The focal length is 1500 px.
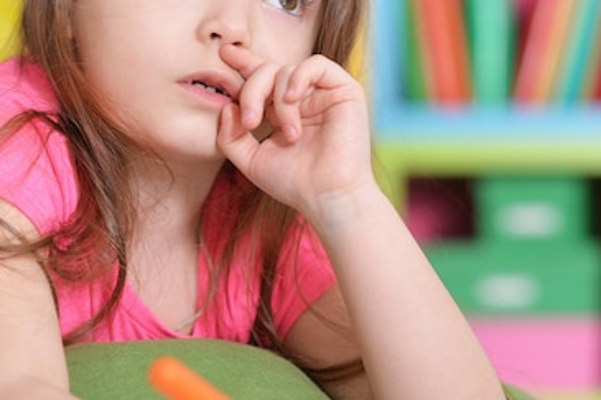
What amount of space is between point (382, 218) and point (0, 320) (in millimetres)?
254

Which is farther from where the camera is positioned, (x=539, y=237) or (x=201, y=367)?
(x=539, y=237)

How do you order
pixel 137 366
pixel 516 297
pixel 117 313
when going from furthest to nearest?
pixel 516 297, pixel 117 313, pixel 137 366

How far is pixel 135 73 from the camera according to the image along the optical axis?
100 centimetres

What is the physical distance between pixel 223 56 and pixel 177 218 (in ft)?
0.58

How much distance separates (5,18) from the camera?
223 centimetres

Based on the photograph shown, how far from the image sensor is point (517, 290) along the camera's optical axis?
2.22 metres

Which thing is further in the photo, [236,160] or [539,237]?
[539,237]

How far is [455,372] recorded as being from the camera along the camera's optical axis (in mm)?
963

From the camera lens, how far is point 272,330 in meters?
1.15

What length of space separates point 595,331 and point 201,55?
1.36 meters

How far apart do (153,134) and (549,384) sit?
4.37ft

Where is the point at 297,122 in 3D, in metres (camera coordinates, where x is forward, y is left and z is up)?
(0.99, 0.00, 0.05)

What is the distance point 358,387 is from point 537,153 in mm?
1221

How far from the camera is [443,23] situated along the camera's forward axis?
226cm

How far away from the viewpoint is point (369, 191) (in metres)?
0.96

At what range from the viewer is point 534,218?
226cm

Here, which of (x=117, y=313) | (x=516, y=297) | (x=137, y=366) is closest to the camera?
(x=137, y=366)

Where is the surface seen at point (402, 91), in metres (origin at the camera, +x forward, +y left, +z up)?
(2.30, -0.16, 0.17)

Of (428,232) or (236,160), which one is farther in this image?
(428,232)

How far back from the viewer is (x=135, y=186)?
1086mm

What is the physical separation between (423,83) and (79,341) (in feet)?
4.29

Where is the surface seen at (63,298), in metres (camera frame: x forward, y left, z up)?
(1.03, 0.16, -0.07)
